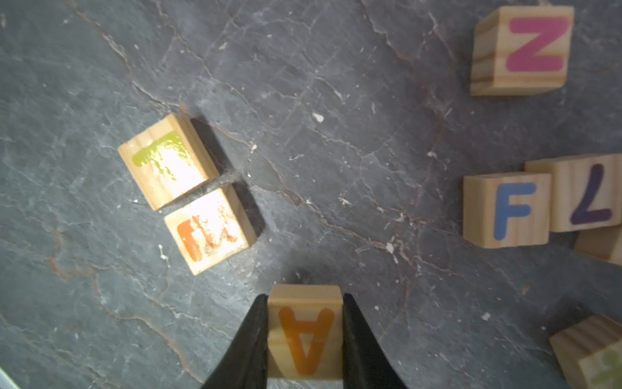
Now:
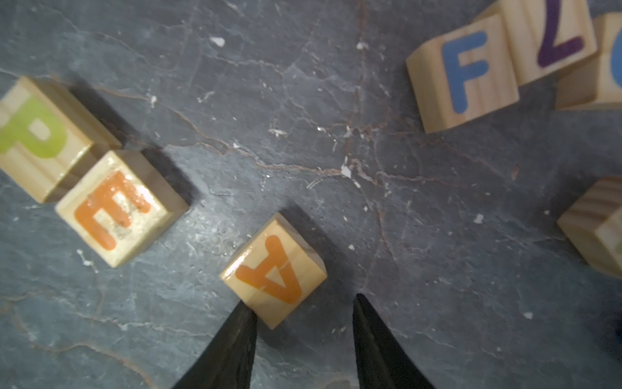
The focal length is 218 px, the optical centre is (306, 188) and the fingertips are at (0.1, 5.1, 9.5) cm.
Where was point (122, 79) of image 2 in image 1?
[235, 124]
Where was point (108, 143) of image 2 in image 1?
[214, 175]
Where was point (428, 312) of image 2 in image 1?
[423, 377]
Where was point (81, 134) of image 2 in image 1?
[202, 170]
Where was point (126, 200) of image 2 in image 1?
[220, 229]
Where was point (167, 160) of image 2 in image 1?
[250, 197]
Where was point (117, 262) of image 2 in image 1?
[198, 272]
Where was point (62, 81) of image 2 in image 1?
[187, 112]
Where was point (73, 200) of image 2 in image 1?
[180, 216]
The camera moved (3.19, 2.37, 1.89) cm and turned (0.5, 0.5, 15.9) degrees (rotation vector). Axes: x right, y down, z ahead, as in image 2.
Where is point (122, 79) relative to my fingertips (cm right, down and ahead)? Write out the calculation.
Match in image 1: (235, 124)
Lens distortion: small
Corrected for the turn = (235, 124) rotated by (-0.5, -0.5, -15.9) degrees = (218, 148)
Disparity in x = 218 - 122 = 96 px
Pixels from centre = 218 - 306 = -88 px
Depth = (focal length × move right - pixels from centre × move ahead) / disparity = (218 × 3.19 - (-88) × 1.89) / 96 = (695.42 - (-166.32)) / 96 = 861.74 / 96 = 9.0 cm
Right of the camera ≈ -7.6 cm
Down from the camera ≈ -4.2 cm
Offset = (right, down, depth) - fingertips = (-7.6, -4.2, 9.0) - (0.1, 5.1, 9.5) = (-7.7, -9.3, -0.5) cm
Between the fingers? no
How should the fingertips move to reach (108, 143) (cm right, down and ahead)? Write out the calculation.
Match in image 1: (214, 175)
Lens distortion: small
Corrected for the turn = (214, 175) rotated by (-0.5, -0.5, -15.9) degrees = (212, 203)
Disparity in x = 212 - 108 = 104 px
Pixels from centre = 212 - 306 = -94 px
Depth = (focal length × move right - pixels from centre × move ahead) / disparity = (218 × 3.19 - (-94) × 1.89) / 104 = (695.42 - (-177.66)) / 104 = 873.08 / 104 = 8.4 cm
Right of the camera ≈ -7.7 cm
Down from the camera ≈ -1.6 cm
Offset = (right, down, depth) - fingertips = (-7.7, -1.6, 8.4) - (0.1, 5.1, 9.5) = (-7.8, -6.7, -1.1) cm
Between the fingers? no
